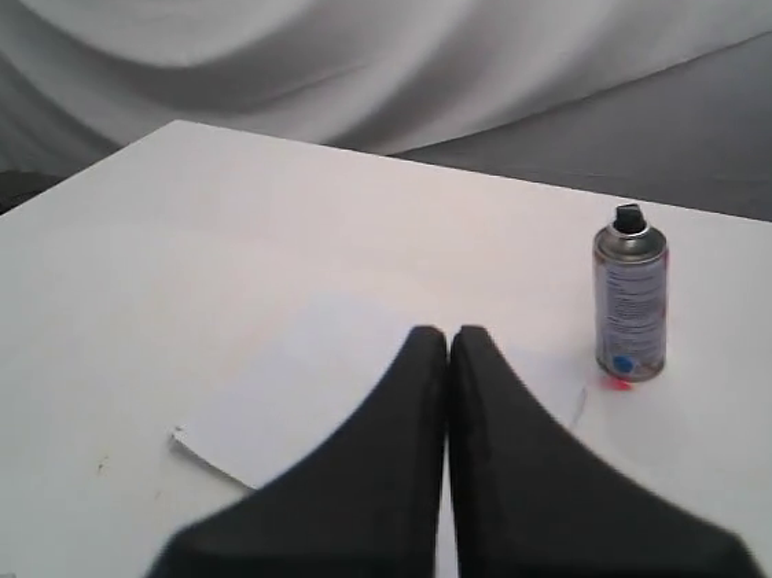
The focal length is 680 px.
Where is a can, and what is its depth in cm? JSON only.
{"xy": [629, 249], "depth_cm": 53.4}
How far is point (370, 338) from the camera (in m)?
0.693
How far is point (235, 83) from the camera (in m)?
1.417
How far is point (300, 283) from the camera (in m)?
0.791
